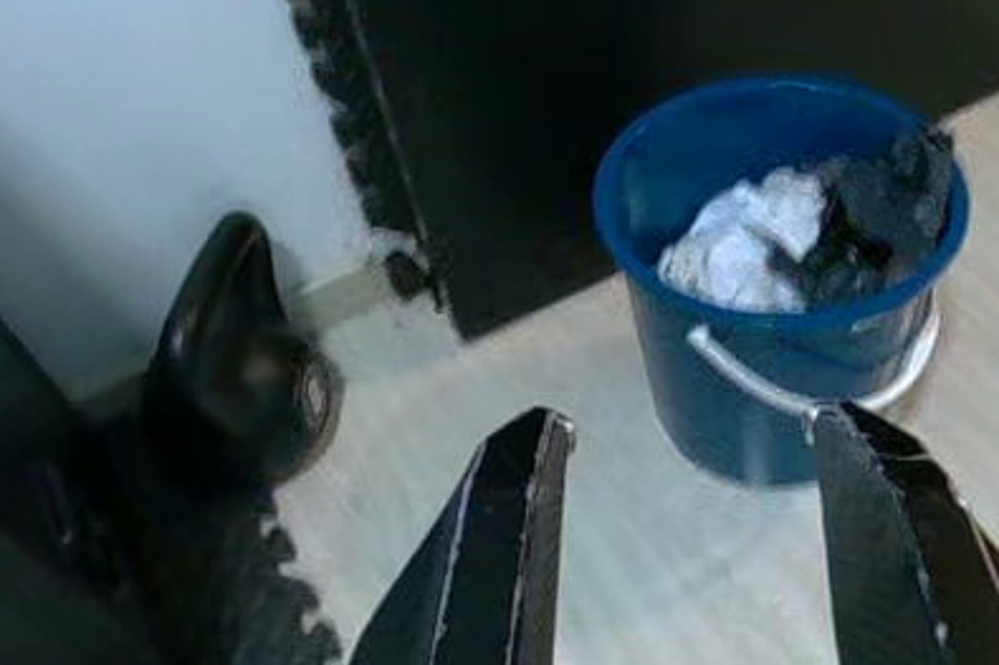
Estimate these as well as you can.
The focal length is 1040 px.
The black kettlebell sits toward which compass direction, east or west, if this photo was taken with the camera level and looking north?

west

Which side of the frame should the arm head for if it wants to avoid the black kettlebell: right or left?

right

